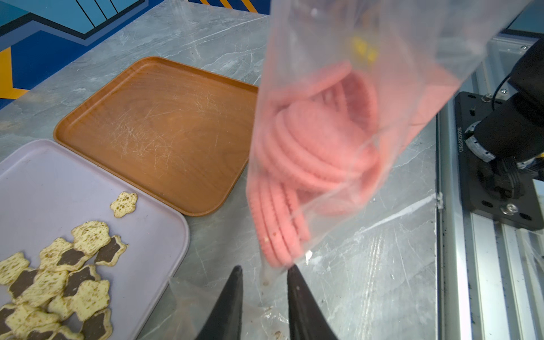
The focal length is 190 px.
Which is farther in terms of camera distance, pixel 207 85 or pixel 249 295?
pixel 207 85

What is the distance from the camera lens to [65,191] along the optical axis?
0.252m

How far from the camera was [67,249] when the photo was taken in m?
0.207

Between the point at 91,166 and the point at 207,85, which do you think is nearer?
the point at 91,166

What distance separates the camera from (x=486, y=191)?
225 mm

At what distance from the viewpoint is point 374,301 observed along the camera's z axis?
183mm

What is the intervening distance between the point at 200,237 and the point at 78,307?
11.5 cm

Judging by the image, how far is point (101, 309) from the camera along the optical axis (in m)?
0.182

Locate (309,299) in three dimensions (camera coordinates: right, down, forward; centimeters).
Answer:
(1.6, 4.6, 7.0)

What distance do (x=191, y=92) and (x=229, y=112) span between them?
8.9 cm

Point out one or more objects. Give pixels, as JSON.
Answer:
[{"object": "pink cookies", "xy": [306, 152]}, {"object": "bag", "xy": [347, 123]}]

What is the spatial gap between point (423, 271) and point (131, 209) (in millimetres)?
328

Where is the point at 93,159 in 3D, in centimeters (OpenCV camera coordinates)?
(-24.9, -1.0, 27.5)

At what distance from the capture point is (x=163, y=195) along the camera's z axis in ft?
0.794

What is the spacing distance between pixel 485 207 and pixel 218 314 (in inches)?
12.01

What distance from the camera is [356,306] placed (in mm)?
182

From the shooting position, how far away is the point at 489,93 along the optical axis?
1.032 feet

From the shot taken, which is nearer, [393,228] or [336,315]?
[336,315]
